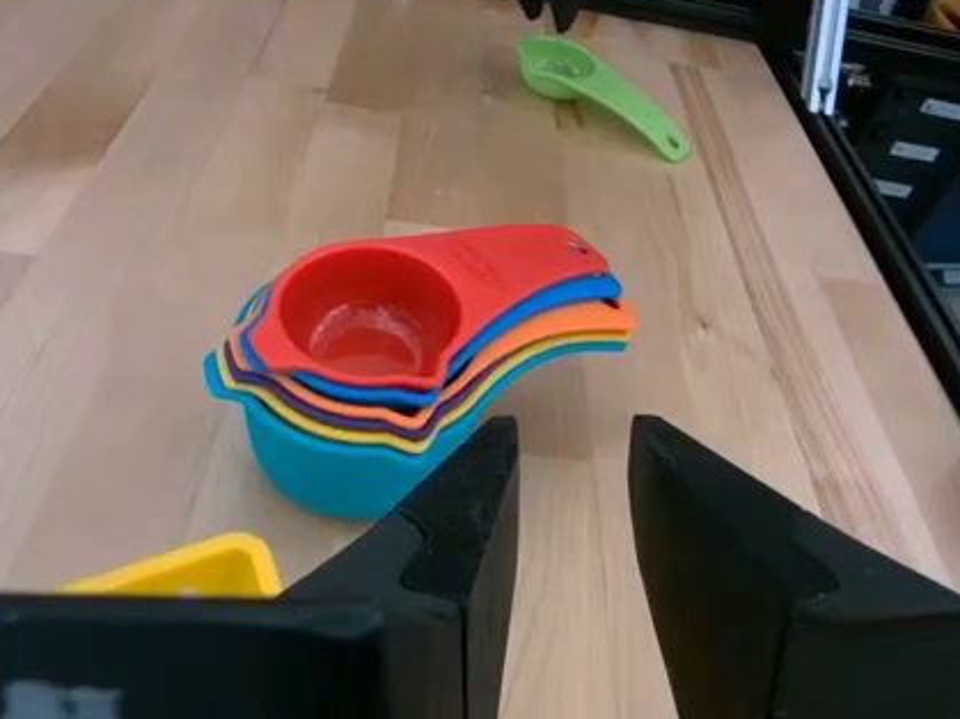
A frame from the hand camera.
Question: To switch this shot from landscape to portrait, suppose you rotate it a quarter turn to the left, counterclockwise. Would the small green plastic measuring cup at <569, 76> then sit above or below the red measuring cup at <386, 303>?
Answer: above

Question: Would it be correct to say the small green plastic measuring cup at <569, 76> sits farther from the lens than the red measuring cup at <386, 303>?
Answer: yes

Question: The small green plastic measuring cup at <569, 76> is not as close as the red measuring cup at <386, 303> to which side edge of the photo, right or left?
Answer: left

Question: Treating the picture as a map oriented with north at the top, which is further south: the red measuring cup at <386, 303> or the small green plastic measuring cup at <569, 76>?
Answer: the red measuring cup

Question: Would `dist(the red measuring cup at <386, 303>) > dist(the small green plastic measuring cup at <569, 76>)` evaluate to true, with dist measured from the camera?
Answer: no

